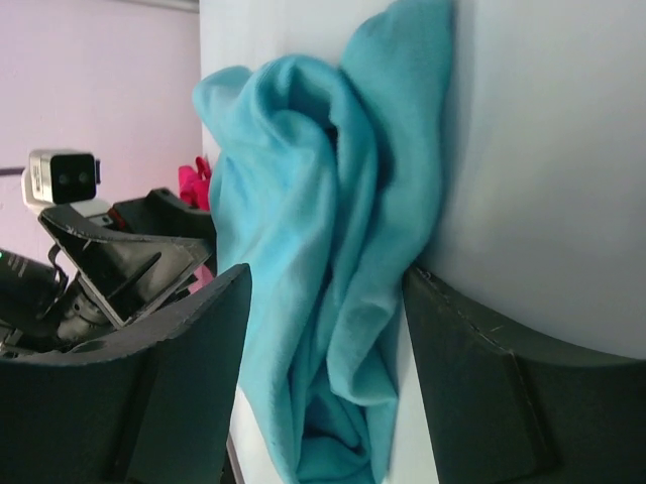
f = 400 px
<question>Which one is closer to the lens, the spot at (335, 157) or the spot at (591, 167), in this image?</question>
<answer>The spot at (591, 167), by the look of it.</answer>
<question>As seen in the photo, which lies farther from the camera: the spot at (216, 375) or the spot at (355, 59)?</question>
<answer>The farther one is the spot at (355, 59).</answer>
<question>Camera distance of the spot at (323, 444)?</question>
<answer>Roughly 17.6 cm from the viewpoint.</answer>
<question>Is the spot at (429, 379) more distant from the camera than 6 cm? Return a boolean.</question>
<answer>True</answer>
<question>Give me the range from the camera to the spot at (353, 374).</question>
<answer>The spot at (353, 374) sits about 15.4 cm away.</answer>
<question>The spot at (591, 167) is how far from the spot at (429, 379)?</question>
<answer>Somewhere around 6.7 cm.</answer>
